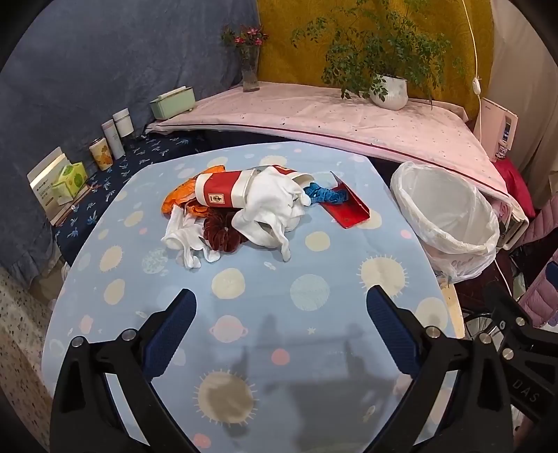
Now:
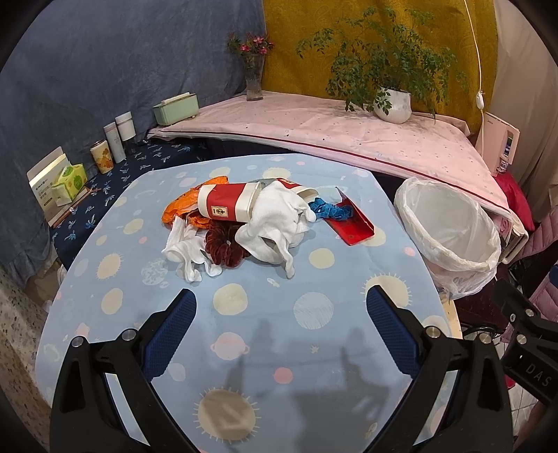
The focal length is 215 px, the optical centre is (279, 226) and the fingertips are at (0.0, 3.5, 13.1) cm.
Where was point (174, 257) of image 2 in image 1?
[173, 244]
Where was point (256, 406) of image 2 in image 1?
[254, 388]
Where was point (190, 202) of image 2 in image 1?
[188, 192]
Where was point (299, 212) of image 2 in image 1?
[294, 197]
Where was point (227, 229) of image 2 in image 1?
[225, 216]
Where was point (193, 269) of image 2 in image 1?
[192, 255]
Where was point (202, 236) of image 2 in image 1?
[200, 223]
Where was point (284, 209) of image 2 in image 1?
[279, 193]
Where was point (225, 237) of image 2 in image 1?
[223, 224]
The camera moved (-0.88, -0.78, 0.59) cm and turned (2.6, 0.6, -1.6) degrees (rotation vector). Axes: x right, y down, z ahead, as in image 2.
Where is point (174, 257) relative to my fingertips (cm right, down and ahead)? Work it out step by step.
Same point in image 1: (173, 244)
Lens distortion: small
Without the rotation = (173, 244) rotated by (-2.6, -0.6, 1.6) degrees = (169, 251)
Disparity in y = 251 - 257 = -6 px, too small to triangulate
Estimated depth ~ 24.7 cm
Right of the camera ~ -13.3 cm
Down from the camera ~ 3.9 cm
Offset = (right, down, depth) - fingertips = (-13.3, 3.9, 24.7) - (0.0, 3.5, 13.1) = (-13.3, 0.4, 11.6) cm
If I closed now, would that point be between the fingertips? no
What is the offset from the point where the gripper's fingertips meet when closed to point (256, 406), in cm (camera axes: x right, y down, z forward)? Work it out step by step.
Same point in image 1: (254, 388)
Lens distortion: too large to triangulate
Estimated depth ~ 15.4 cm
Right of the camera ~ -2.3 cm
Down from the camera ~ 17.7 cm
Offset = (right, down, depth) - fingertips = (-2.3, 17.7, 15.4) - (0.0, 3.5, 13.1) = (-2.3, 14.2, 2.3) cm
If I closed now, would that point be between the fingertips? no
